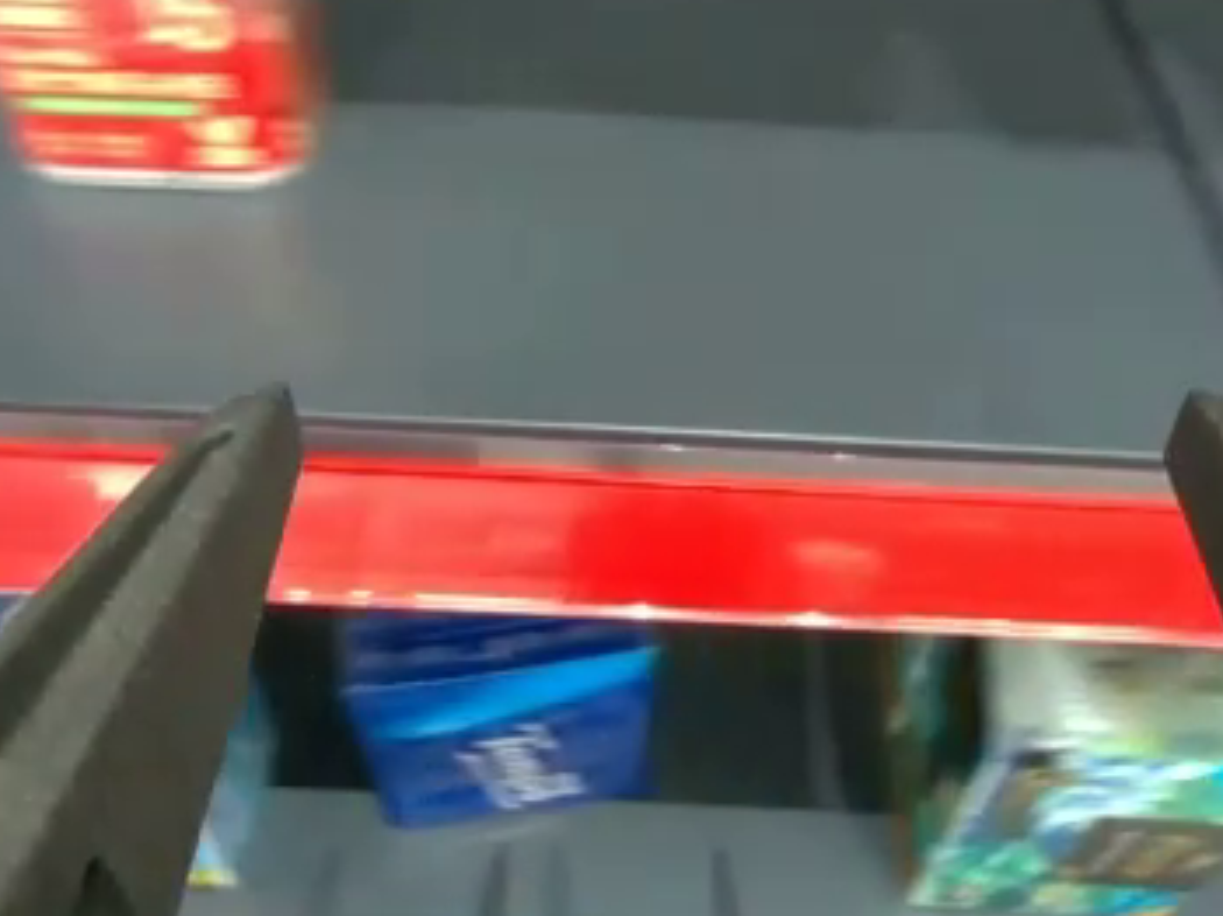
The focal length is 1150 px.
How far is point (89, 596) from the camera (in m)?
0.09
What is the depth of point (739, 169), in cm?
34.5
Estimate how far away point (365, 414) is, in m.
0.28
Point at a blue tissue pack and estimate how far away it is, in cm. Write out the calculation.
Location: (501, 704)
Edge pixels: (354, 720), (648, 720)
Span in the image = 648 - 354 = 294 px
Physical span ≈ 14.2 cm
Depth = focal length · physical span / span in the image = 1150 · 14.2 / 294 = 55.5 cm
